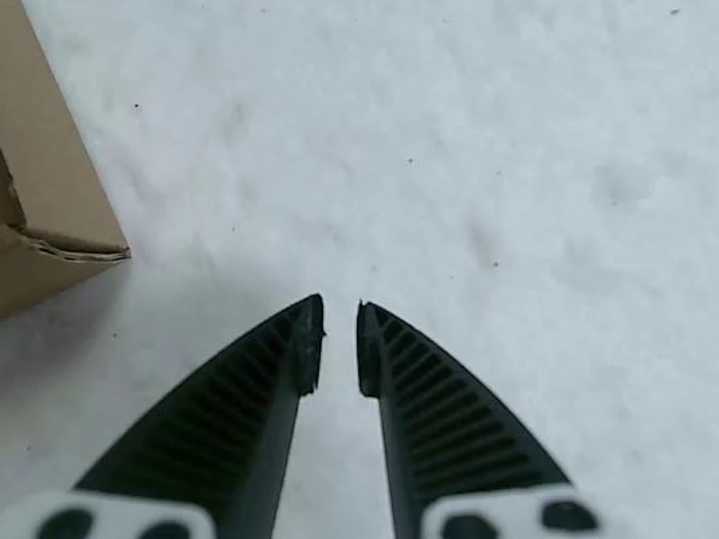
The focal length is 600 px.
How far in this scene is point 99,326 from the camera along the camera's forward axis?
169 millimetres

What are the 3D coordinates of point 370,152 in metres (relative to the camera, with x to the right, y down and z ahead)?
(0.003, -0.033, 0.166)

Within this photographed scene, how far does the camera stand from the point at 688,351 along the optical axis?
0.521ft

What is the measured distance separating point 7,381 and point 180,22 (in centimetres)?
11.1

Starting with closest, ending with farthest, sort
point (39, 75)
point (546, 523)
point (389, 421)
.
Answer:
1. point (546, 523)
2. point (389, 421)
3. point (39, 75)

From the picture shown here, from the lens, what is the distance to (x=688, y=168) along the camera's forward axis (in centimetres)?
16.1

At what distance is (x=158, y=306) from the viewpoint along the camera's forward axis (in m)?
0.168

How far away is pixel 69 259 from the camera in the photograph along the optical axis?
139 mm

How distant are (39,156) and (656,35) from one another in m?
0.160

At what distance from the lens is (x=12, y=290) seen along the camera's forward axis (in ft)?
0.477

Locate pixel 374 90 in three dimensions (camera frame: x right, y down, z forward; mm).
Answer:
(4, -50, 167)

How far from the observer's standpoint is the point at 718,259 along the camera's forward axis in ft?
0.523

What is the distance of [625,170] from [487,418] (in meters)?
0.095

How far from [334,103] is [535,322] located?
8.1 cm

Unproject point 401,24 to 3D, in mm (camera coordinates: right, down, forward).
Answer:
(12, -69, 168)

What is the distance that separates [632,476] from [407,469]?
0.096 m

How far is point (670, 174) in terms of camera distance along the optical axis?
161 mm

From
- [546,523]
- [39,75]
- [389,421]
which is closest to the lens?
[546,523]

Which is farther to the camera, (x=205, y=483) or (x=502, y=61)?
(x=502, y=61)

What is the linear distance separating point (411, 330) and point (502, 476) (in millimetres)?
42

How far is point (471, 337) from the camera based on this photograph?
16.2cm

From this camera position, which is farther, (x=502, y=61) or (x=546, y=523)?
(x=502, y=61)
